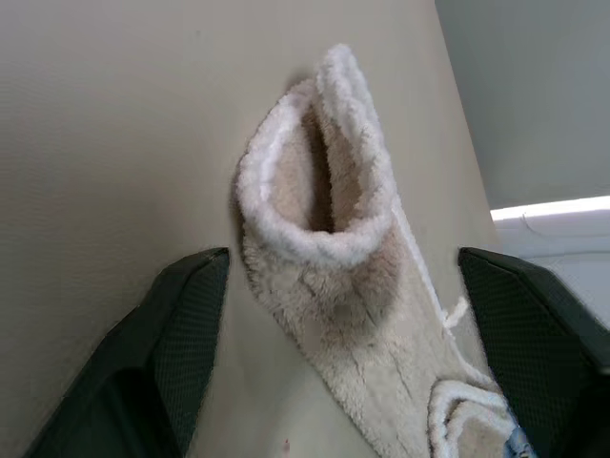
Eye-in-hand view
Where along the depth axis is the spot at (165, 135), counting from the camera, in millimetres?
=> 90 millimetres
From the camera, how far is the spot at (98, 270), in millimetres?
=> 73 millimetres
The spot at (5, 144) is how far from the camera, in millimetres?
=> 65 millimetres
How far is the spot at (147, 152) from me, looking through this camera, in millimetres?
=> 86 millimetres
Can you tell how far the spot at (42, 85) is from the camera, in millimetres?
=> 71 millimetres
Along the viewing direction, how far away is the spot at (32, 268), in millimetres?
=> 65 millimetres
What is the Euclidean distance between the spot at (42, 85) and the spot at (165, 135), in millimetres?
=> 26 millimetres
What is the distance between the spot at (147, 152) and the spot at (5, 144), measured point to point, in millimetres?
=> 27 millimetres
